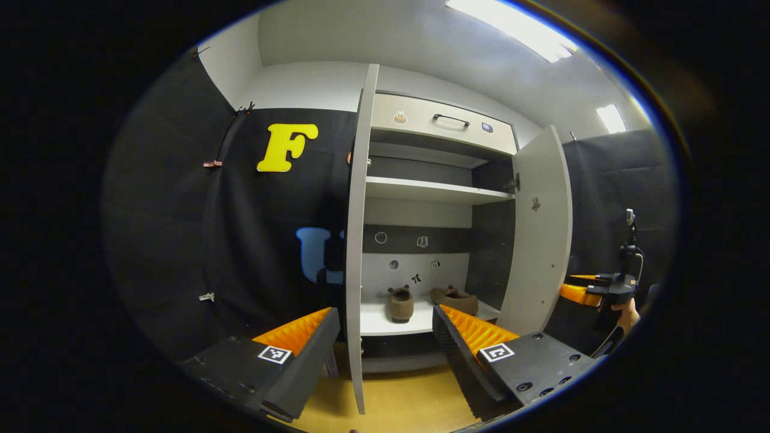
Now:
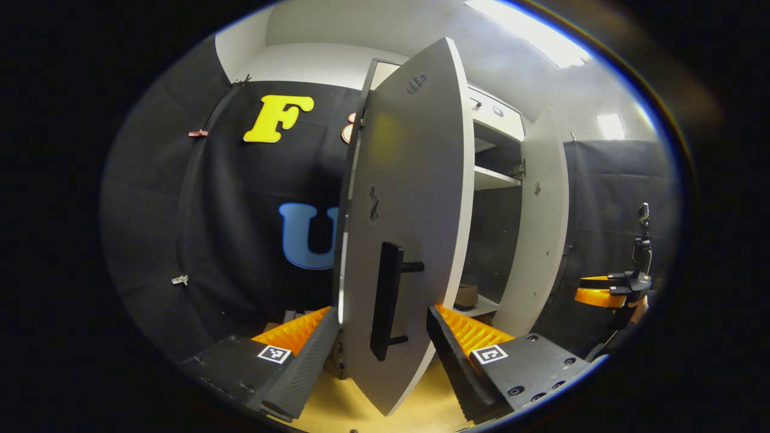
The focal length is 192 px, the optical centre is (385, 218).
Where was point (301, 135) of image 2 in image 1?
[309, 162]
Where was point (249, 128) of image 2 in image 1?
[261, 159]
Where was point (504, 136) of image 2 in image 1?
[495, 152]
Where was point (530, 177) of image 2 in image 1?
[525, 191]
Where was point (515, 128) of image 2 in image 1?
[507, 142]
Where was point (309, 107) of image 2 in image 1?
[314, 134]
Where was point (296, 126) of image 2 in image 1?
[304, 155]
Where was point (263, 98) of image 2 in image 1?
[270, 128]
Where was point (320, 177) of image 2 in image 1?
[332, 202]
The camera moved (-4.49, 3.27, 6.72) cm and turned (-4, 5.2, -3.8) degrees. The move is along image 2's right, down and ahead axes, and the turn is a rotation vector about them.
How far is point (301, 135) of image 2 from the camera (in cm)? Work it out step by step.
In image 1: (309, 162)
Lens distortion: too large to triangulate
Depth by eye ≈ 75.8 cm
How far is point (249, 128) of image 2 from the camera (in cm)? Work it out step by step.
In image 1: (261, 159)
Lens distortion: too large to triangulate
Depth by eye ≈ 64.8 cm
